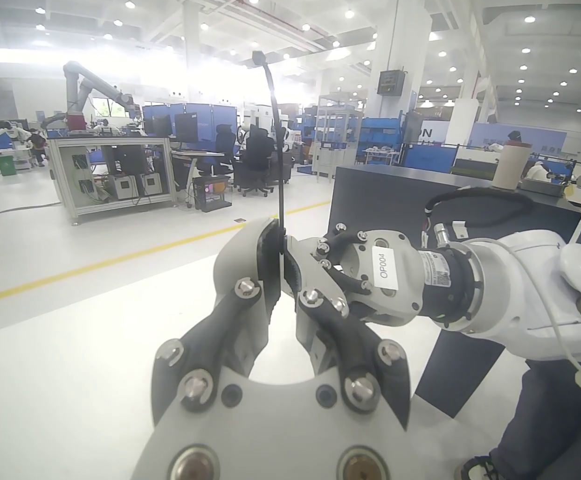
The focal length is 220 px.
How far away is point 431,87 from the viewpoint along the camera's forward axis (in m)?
6.86

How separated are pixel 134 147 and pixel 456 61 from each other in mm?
9008

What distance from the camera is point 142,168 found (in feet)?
10.04

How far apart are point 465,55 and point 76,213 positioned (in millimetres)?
10152

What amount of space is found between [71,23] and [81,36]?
385mm

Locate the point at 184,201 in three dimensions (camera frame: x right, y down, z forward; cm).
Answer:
(-160.0, -57.6, 331.4)

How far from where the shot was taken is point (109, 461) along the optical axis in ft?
0.76

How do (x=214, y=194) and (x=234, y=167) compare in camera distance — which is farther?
(x=234, y=167)

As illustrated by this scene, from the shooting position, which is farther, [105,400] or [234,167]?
[234,167]

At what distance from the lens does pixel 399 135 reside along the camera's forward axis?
609.5cm

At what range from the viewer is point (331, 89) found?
719.7 centimetres

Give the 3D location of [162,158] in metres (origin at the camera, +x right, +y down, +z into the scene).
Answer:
(-1.806, -1.138, 3.036)

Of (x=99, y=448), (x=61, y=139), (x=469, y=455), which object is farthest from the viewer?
(x=61, y=139)

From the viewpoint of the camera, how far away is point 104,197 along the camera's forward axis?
262.0 centimetres

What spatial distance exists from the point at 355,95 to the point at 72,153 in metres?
7.69

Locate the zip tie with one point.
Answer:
(280, 170)

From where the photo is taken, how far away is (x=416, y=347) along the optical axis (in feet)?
1.39

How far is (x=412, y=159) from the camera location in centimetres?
615.5
